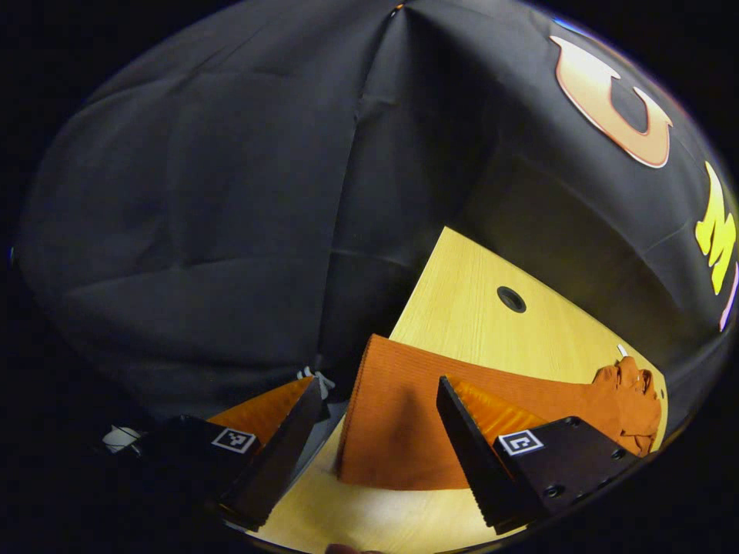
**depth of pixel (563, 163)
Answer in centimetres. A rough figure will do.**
25 centimetres.

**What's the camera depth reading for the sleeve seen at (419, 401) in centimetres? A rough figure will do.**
15 centimetres.

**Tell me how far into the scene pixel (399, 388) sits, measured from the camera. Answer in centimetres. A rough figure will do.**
15 centimetres.

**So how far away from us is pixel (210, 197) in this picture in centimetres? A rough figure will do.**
24 centimetres.

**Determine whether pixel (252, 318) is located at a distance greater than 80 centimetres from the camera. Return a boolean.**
False

